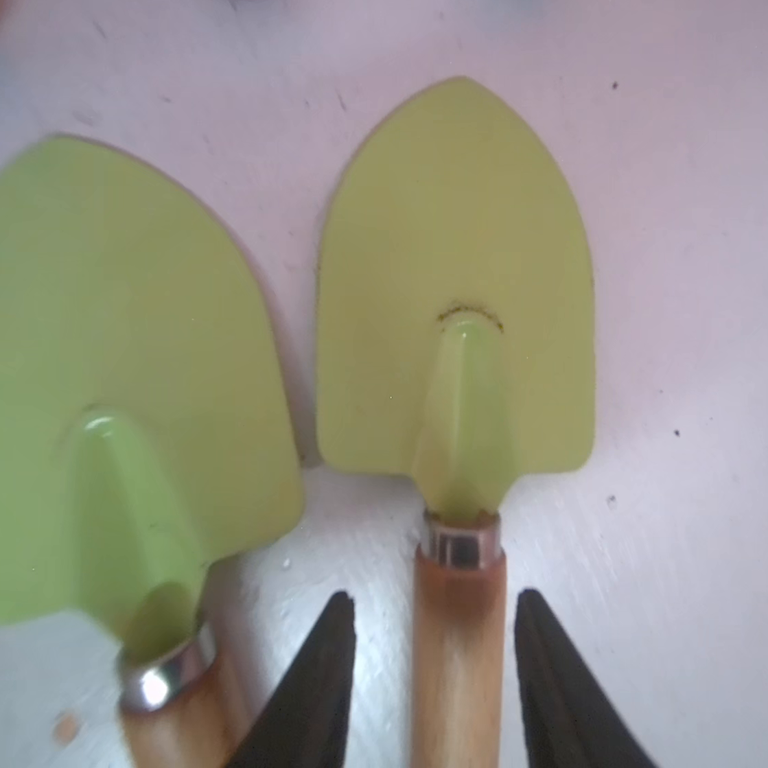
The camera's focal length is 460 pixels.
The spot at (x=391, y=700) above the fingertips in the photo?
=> No.
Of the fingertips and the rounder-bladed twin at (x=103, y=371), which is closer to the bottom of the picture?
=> The fingertips.
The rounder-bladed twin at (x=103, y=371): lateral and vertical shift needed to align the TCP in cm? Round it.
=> Left: 8 centimetres, up: 4 centimetres.
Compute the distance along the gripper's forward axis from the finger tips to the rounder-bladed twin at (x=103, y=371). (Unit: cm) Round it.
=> 3 centimetres.
